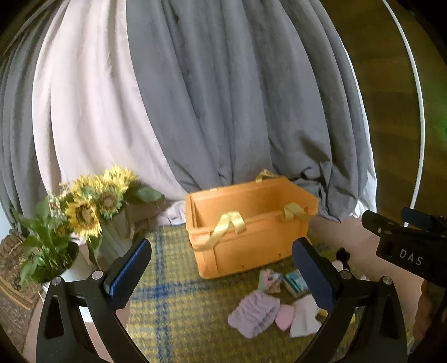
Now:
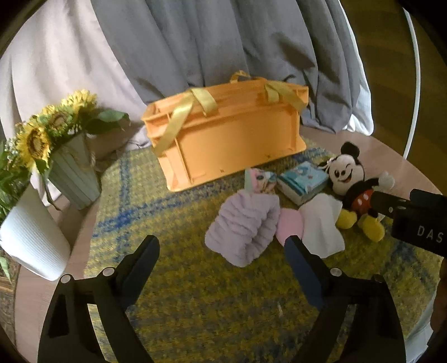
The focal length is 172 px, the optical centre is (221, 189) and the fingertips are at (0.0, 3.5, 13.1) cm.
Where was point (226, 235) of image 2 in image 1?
[242, 320]
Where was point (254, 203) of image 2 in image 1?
[263, 302]
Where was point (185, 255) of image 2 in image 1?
[211, 327]
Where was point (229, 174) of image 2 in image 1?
[247, 269]
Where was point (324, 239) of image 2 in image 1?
[306, 326]
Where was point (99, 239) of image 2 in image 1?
[139, 302]
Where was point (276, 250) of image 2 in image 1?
[273, 328]
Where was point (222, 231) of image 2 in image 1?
[240, 317]
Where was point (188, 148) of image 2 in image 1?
[219, 251]
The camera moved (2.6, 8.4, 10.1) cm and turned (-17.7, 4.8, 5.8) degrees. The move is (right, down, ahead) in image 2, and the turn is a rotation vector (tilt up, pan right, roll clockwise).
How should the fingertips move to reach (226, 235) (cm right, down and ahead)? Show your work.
Same point in image 1: (242, 320)
Lens distortion: too large to triangulate
Depth ≈ 17.4 cm
Right of the camera = (x - centre x) · depth / focal length = (226 - 221) · 17.4 / 172 = 0.5 cm
Down from the camera = (y - centre y) · depth / focal length = (235 - 189) · 17.4 / 172 = 4.7 cm
Offset = (right, down, depth) - fingertips = (0.5, 4.7, 17.4) - (0.0, 3.5, 13.1) = (0.5, 1.2, 4.3) cm
If I closed now, would that point be between the fingertips? no
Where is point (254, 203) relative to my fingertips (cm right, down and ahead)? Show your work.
Same point in image 1: (263, 302)
Lens distortion: too large to triangulate
Depth ≈ 17.6 cm
Right of the camera = (x - centre x) · depth / focal length = (254 - 221) · 17.6 / 172 = 3.4 cm
Down from the camera = (y - centre y) · depth / focal length = (203 - 189) · 17.6 / 172 = 1.4 cm
Offset = (right, down, depth) - fingertips = (3.4, 1.4, 17.6) - (0.0, 3.5, 13.1) = (3.4, -2.1, 4.5) cm
If I closed now, would that point be between the fingertips? no
